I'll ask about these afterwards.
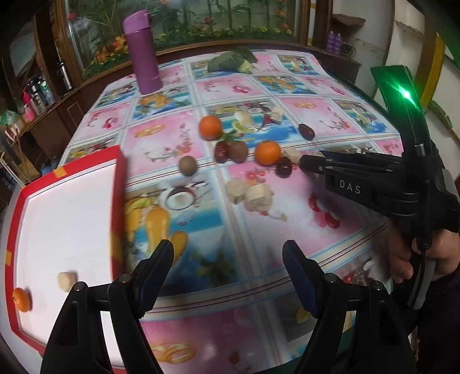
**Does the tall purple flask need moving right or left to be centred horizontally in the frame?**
right

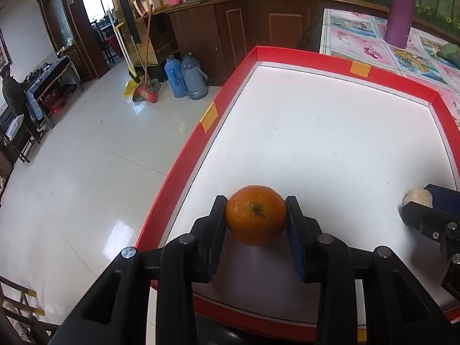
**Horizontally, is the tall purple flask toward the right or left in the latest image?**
right

